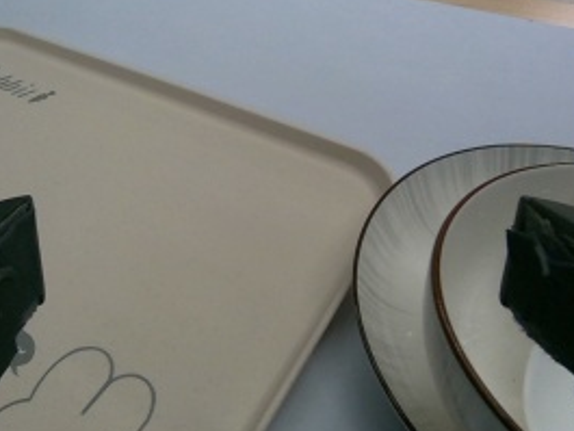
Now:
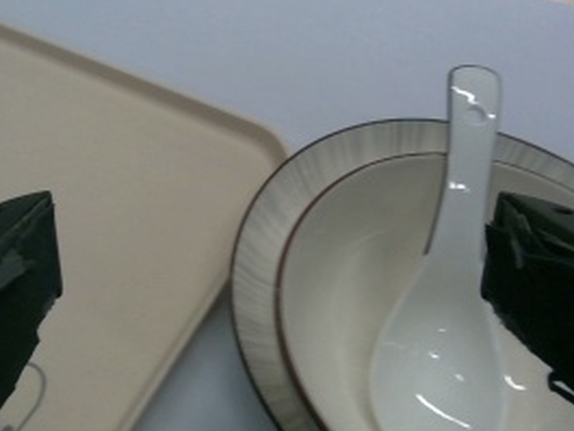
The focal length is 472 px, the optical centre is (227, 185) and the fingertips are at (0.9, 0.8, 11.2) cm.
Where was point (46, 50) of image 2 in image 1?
[141, 82]
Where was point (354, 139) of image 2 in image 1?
[464, 162]
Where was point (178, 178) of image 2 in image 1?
[279, 202]
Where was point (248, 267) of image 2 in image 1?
[370, 286]
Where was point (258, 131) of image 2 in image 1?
[357, 157]
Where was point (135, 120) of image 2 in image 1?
[230, 145]
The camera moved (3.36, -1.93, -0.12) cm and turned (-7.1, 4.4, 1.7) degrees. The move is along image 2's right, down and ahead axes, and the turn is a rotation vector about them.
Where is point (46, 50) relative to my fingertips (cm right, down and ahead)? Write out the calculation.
Same point in image 1: (141, 82)
Lens distortion: small
Without the rotation = (141, 82) rotated by (7.1, -4.4, -1.7) degrees = (95, 20)
Shift in x = 95 - 46 = 49 px
Pixels from centre = 95 - 227 = -132 px
Depth = (focal length * move right - pixels from centre * move ahead) / shift = (472 * 3.36 - (-132) * (-0.12)) / 49 = (1585.92 - 15.84) / 49 = 1570.08 / 49 = 32.0 cm
Right of the camera = (x - centre x) * depth / focal length = (46 - 227) * 32.0 / 472 = -12.3 cm
Down from the camera = (y - centre y) * depth / focal length = (50 - 185) * 32.0 / 472 = -9.2 cm
From the fingertips = (right, down, depth) - fingertips = (-12.3, -9.2, 32.0) - (0.9, 0.8, 11.2) = (-13.2, -10.0, 20.8) cm
Between the fingers? no
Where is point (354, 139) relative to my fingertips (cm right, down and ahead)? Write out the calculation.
Same point in image 1: (464, 162)
Lens distortion: small
Without the rotation = (464, 162) rotated by (7.1, -4.4, -1.7) degrees = (422, 98)
Shift in x = 422 - 354 = 68 px
Pixels from centre = 422 - 227 = 195 px
Depth = (focal length * move right - pixels from centre * move ahead) / shift = (472 * 3.36 - 195 * (-0.12)) / 68 = (1585.92 - (-23.4)) / 68 = 1609.32 / 68 = 23.7 cm
Right of the camera = (x - centre x) * depth / focal length = (354 - 227) * 23.7 / 472 = 6.4 cm
Down from the camera = (y - centre y) * depth / focal length = (139 - 185) * 23.7 / 472 = -2.3 cm
From the fingertips = (right, down, depth) - fingertips = (6.4, -2.3, 23.7) - (0.9, 0.8, 11.2) = (5.5, -3.1, 12.5) cm
Between the fingers? no
